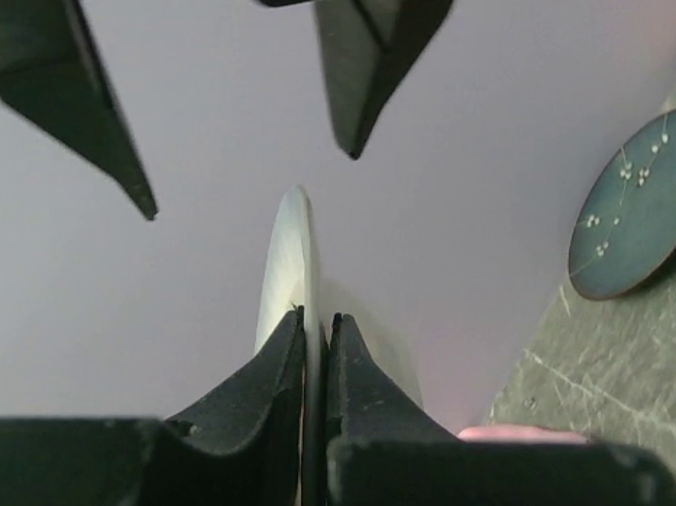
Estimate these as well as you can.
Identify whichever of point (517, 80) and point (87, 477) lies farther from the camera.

point (517, 80)

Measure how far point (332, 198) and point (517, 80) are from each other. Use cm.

25.6

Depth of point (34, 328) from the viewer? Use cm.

74.4

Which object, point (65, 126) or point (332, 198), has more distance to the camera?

point (332, 198)

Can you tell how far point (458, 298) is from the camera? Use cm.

71.5

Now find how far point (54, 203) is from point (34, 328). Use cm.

17.4

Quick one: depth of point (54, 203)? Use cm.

70.1

